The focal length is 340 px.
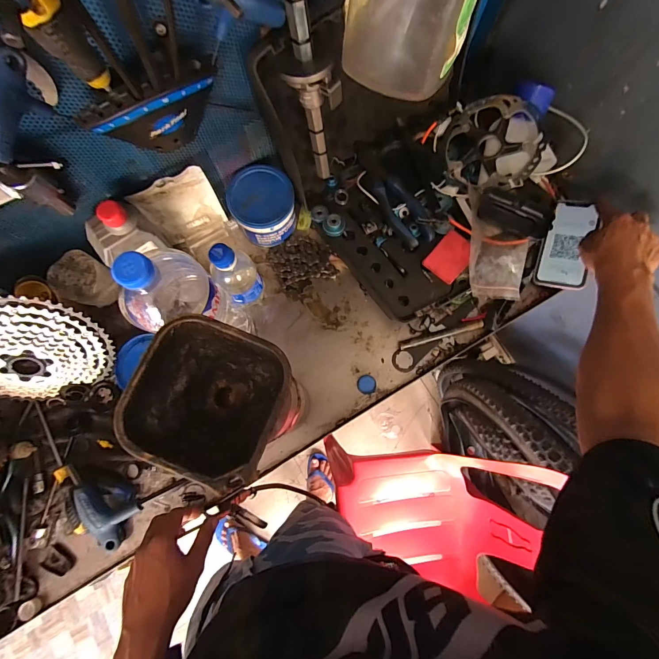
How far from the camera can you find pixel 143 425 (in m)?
0.220

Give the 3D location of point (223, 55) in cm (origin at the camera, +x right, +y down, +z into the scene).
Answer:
(-11.8, -30.3, 37.7)

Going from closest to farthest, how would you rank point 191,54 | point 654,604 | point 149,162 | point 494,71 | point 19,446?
point 654,604 → point 191,54 → point 149,162 → point 19,446 → point 494,71

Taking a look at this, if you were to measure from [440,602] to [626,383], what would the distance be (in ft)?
0.948

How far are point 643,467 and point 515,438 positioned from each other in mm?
633

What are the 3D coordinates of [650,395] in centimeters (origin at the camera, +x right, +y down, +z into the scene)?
(30.9, 6.4, 32.7)

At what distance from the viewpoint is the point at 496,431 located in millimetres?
920

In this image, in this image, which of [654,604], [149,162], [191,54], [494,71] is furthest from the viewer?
[494,71]

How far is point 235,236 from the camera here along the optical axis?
0.615 metres

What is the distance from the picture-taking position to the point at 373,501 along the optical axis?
0.893 m

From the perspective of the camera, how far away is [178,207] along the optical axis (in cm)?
53.6

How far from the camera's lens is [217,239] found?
1.983 feet

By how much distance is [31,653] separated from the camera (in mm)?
1196

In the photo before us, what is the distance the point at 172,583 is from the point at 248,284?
1.253 ft

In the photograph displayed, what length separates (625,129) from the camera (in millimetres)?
487

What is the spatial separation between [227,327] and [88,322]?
37.7 centimetres

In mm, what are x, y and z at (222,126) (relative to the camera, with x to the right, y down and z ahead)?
(-146, -276, 463)

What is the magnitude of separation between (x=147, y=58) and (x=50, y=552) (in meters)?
0.662

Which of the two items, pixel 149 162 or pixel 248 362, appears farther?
pixel 149 162

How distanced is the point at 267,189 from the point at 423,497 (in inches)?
33.64

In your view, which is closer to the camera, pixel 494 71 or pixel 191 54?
pixel 191 54

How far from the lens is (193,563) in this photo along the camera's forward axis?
414 millimetres

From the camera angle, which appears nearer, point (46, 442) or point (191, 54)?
point (191, 54)
